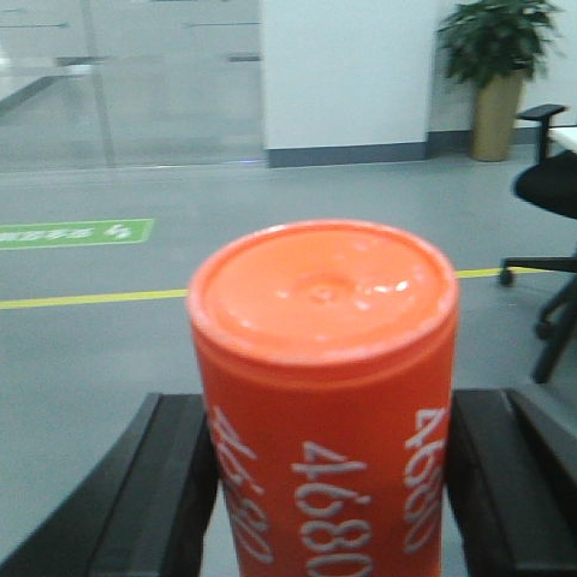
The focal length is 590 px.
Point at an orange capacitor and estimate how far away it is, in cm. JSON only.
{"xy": [321, 349], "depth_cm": 7.9}
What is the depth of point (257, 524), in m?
0.096
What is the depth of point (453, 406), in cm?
9.8
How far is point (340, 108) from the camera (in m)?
3.351
